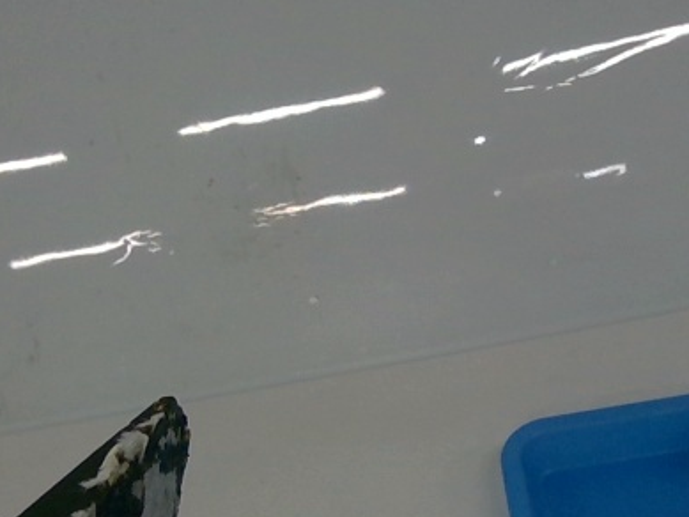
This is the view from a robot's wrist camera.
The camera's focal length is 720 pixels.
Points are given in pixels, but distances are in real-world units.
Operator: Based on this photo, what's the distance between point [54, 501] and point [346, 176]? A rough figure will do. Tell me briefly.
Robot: Straight-line distance, point [54, 501] to point [346, 176]: 569 mm.
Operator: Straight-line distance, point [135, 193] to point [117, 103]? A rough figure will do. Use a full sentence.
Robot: The vector from point [135, 193] to point [117, 103] has a length of 81 mm.
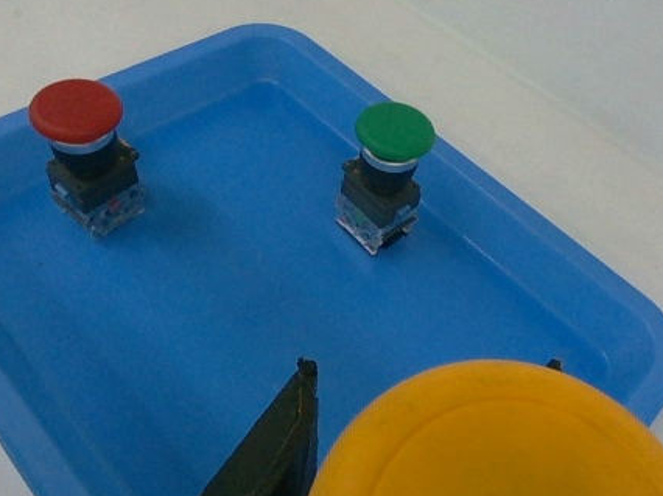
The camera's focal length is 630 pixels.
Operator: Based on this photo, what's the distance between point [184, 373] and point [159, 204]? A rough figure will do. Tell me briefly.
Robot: Straight-line distance, point [184, 373] to point [159, 204]: 104 mm.
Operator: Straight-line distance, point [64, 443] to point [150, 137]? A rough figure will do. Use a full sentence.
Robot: The vector from point [64, 443] to point [150, 137] has a length of 187 mm.
